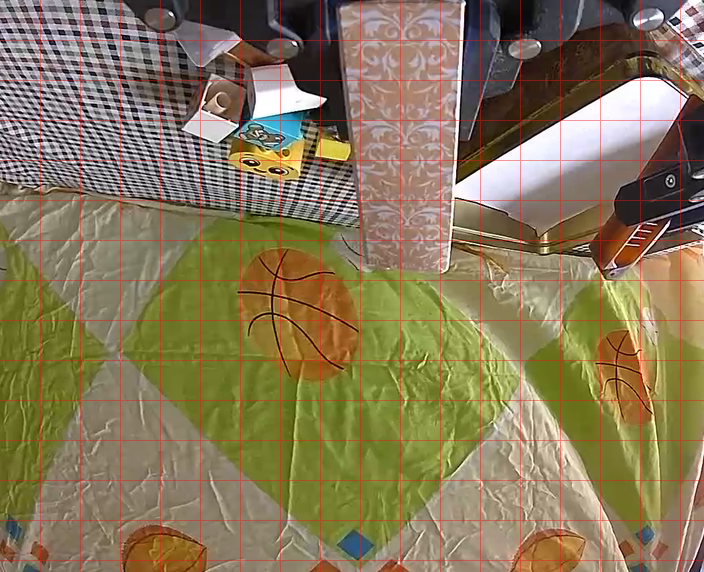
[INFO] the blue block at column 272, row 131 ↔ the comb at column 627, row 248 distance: 225 millimeters
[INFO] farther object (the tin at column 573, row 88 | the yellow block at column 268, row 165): the yellow block
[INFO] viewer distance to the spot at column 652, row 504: 516 millimeters
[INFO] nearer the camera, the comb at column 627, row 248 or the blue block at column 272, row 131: the comb
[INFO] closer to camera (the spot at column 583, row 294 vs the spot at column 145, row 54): the spot at column 145, row 54
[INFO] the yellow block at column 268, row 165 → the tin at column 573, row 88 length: 233 millimeters
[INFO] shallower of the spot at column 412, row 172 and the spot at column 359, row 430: the spot at column 412, row 172
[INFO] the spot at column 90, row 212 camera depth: 481 millimeters
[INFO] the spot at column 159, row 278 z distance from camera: 487 millimeters
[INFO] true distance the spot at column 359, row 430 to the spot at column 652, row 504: 561 millimeters
